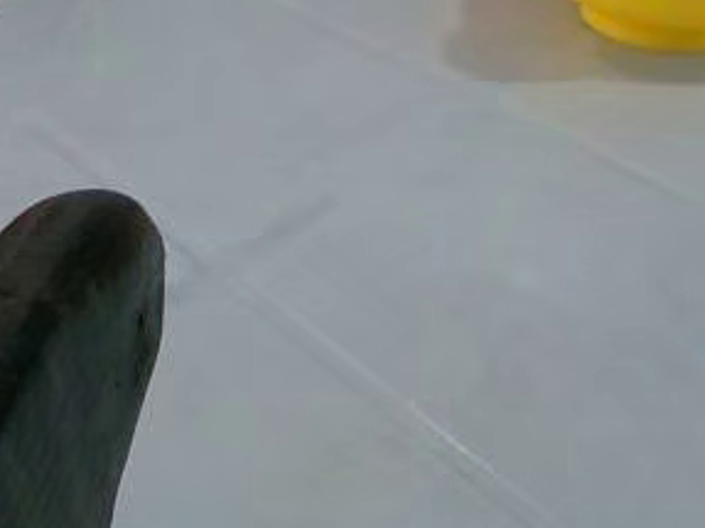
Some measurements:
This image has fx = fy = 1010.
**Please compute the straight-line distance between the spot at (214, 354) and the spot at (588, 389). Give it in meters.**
They're about 0.076m apart.

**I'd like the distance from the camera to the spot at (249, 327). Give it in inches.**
Roughly 8.5in from the viewpoint.

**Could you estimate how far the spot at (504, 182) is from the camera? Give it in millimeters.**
Roughly 264mm from the viewpoint.

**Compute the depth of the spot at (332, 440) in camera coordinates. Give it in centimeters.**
19.1cm or so.

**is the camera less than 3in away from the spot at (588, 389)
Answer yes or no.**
no

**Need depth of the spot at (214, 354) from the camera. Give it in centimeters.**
About 21.0cm.

